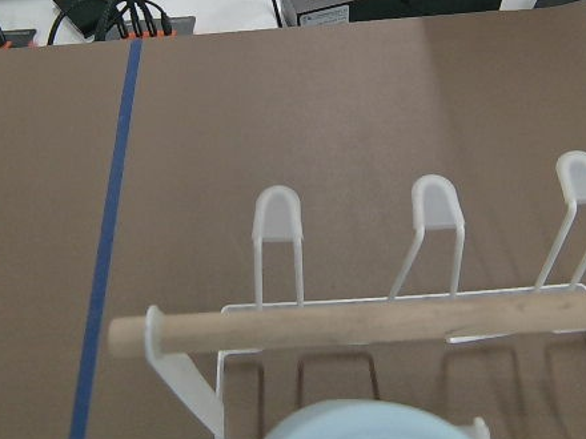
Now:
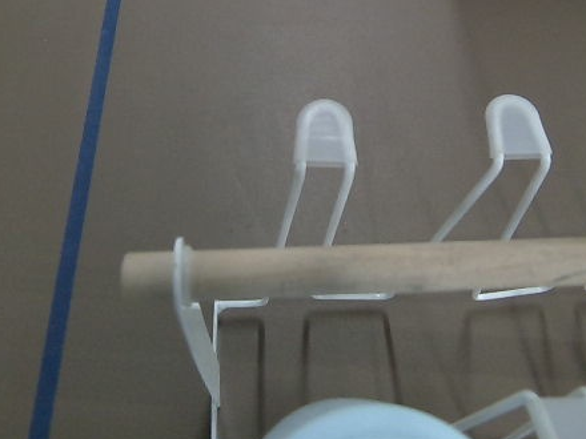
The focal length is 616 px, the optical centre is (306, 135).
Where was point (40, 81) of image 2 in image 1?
[68, 165]
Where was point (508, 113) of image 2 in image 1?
[429, 191]
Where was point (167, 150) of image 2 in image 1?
[176, 221]
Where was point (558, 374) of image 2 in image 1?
[528, 412]
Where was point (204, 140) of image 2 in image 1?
[209, 209]
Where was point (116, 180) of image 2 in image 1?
[133, 250]
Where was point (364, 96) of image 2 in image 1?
[350, 160]
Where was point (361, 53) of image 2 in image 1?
[347, 121]
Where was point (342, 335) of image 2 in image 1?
[331, 383]
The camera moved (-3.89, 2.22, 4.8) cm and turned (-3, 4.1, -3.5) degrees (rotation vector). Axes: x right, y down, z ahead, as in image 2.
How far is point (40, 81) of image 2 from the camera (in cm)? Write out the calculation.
In image 1: (68, 165)
Lens distortion: small
Corrected for the turn = (68, 165) rotated by (3, -4.1, 3.5) degrees = (16, 117)
Shift in y = 117 - 81 = 36 px
Pixels from centre = 117 - 135 = -18 px
Depth = (focal length * move down - pixels from centre * move ahead) / shift = (616 * 2.22 - (-18) * 4.8) / 36 = (1367.52 - (-86.4)) / 36 = 1453.92 / 36 = 40.4 cm
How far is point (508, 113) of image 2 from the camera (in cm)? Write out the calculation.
In image 1: (429, 191)
Lens distortion: small
Corrected for the turn = (429, 191) rotated by (3, -4.1, 3.5) degrees = (381, 164)
Shift in x = 381 - 508 = -127 px
Pixels from centre = 381 - 306 = 75 px
Depth = (focal length * move right - pixels from centre * move ahead) / shift = (616 * (-3.89) - 75 * 4.8) / (-127) = (-2396.24 - 360) / (-127) = -2756.24 / (-127) = 21.7 cm
